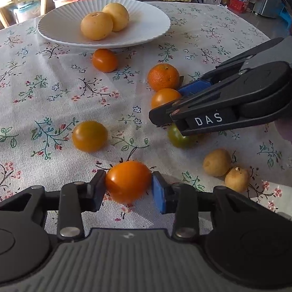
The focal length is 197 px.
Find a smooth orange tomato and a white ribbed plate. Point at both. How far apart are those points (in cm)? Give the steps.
Smooth orange tomato: pixel (128, 181), depth ≈ 13.1 cm
White ribbed plate: pixel (150, 26), depth ≈ 28.5 cm
Difference in the image plane ≈ 20.7 cm
Depth difference = 28.5 − 13.1 = 15.4 cm
Total distance = √(difference in the image plane² + depth difference²) = √(20.7² + 15.4²) = 25.8 cm
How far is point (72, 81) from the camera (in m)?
0.23
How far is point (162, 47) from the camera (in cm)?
28.3
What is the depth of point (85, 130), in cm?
16.8
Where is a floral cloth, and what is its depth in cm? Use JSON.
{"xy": [3, 97], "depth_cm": 20.8}
